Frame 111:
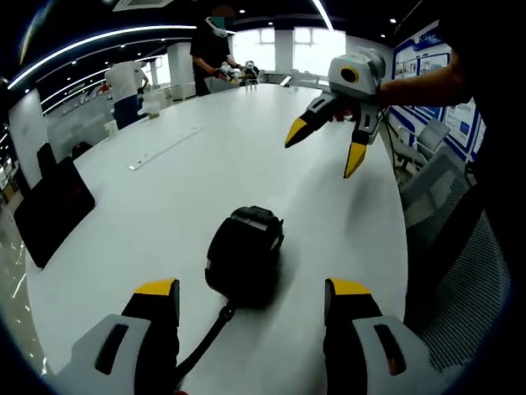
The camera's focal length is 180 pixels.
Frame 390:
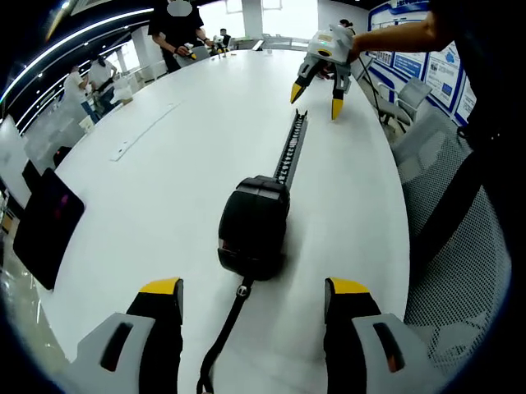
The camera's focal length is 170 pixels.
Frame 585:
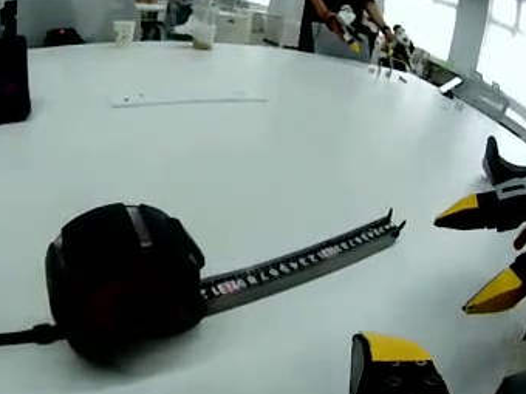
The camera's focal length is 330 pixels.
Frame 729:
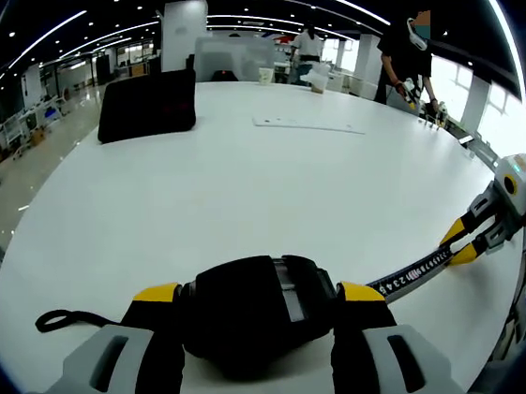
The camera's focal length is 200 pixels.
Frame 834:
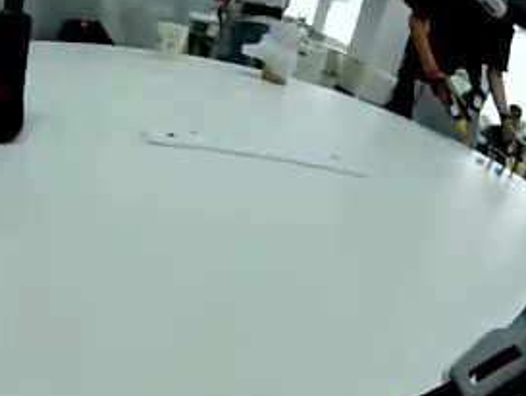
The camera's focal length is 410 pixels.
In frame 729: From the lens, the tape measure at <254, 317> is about 68 millimeters away.
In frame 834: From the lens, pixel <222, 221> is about 330 millimeters away.
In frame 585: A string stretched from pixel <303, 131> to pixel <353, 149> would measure 88 millimeters.
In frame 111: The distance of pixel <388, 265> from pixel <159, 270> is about 307 millimeters.
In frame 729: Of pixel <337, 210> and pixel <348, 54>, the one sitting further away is pixel <348, 54>.
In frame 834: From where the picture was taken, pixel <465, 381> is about 149 millimeters away.
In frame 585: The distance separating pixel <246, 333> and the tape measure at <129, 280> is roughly 105 millimeters.
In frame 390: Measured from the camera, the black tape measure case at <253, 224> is 115 millimeters away.
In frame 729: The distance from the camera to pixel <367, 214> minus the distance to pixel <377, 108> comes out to -669 millimeters.
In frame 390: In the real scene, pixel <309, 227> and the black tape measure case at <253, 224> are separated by 107 millimeters, point to point.
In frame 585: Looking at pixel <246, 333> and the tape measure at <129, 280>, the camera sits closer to the tape measure at <129, 280>.
